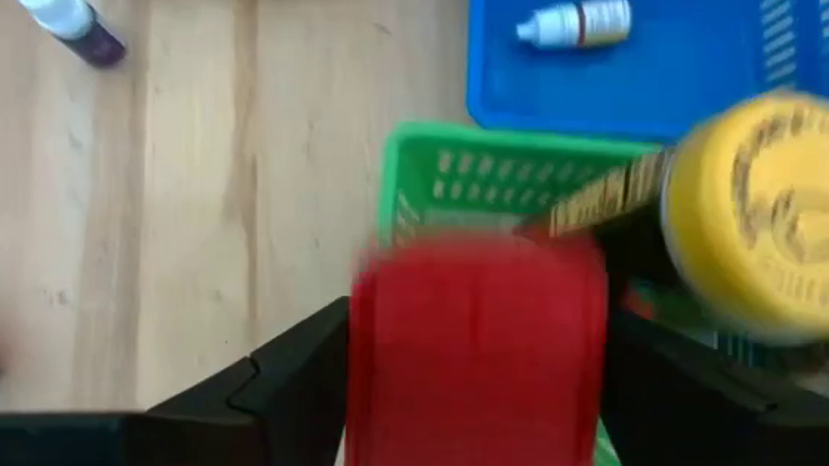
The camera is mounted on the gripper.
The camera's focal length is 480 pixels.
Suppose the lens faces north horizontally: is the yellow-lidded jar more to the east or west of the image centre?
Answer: east
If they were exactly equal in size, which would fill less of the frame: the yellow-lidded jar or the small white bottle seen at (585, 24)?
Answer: the small white bottle
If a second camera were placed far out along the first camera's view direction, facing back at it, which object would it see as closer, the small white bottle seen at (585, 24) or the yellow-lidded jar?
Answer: the small white bottle
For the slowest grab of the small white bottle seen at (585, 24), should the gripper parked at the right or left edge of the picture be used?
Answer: left
